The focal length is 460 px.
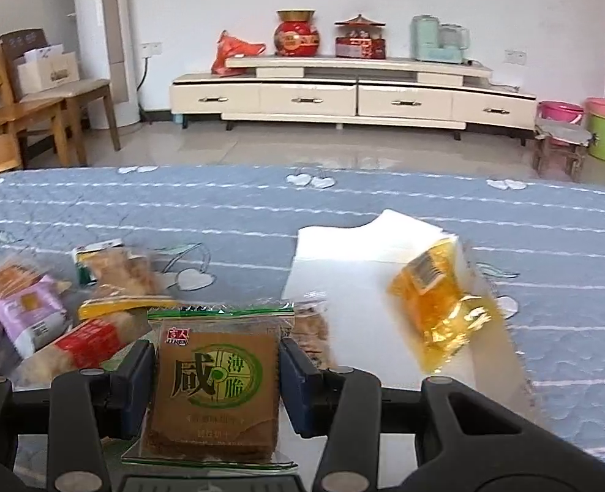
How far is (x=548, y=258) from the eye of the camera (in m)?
0.444

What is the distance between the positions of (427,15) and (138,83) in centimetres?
193.2

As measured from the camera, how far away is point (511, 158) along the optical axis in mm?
2328

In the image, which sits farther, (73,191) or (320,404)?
(73,191)

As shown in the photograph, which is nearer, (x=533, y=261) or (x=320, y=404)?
(x=320, y=404)

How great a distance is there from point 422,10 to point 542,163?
3.691 ft

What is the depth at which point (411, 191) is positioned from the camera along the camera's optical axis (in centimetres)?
58.1

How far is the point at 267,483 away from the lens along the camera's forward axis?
0.192 feet

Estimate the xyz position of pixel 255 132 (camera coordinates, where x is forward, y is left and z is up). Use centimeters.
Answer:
(266.4, 27.3, 67.8)

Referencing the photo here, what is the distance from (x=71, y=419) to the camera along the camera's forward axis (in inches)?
2.65

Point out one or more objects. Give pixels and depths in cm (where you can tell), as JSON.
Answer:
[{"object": "purple packet", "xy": [29, 313]}, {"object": "brown cracker packet", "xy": [216, 393], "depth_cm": 11.6}, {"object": "red-labelled pack", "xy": [84, 347]}]

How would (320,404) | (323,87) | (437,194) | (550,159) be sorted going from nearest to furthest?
(320,404), (437,194), (550,159), (323,87)

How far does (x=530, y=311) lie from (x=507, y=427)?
33.9cm

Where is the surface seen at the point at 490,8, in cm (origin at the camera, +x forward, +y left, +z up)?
(230.6, -118.7, 139.4)

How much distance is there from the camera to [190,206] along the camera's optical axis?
0.541 m

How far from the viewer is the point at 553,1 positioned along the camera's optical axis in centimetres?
220.1

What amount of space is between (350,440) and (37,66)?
240.4 cm

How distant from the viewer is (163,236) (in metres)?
0.477
